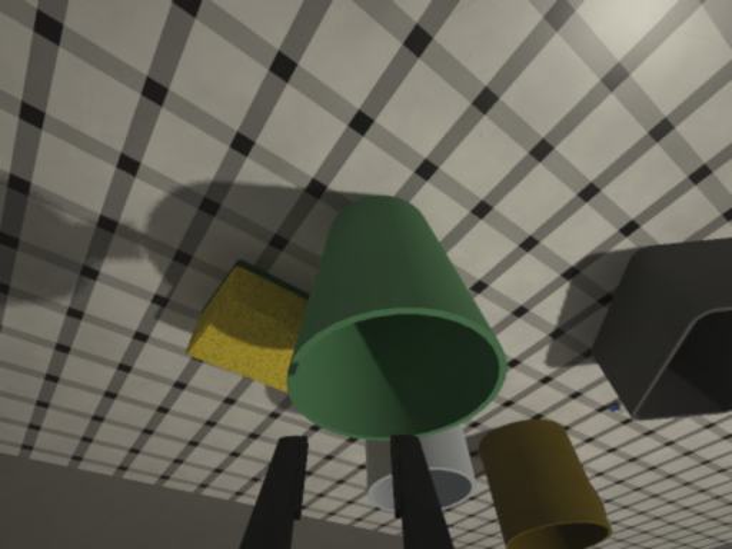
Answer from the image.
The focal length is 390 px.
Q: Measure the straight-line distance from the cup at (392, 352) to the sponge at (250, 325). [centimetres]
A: 8.4 cm.
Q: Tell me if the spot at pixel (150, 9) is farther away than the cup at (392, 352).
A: No.
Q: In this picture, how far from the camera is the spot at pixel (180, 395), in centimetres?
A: 33.3 cm.
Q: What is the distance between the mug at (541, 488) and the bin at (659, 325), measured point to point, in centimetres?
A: 18.7 cm.
